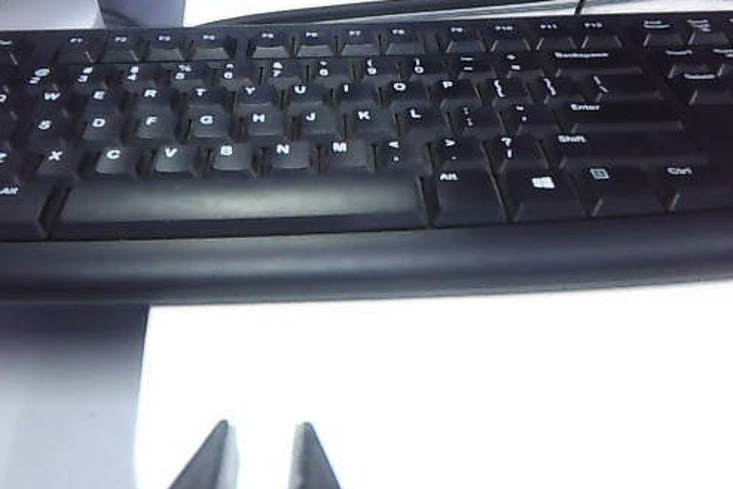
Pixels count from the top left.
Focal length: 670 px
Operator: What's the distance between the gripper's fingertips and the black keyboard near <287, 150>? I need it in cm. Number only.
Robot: 12.7
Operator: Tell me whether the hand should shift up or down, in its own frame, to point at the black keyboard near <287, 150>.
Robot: down
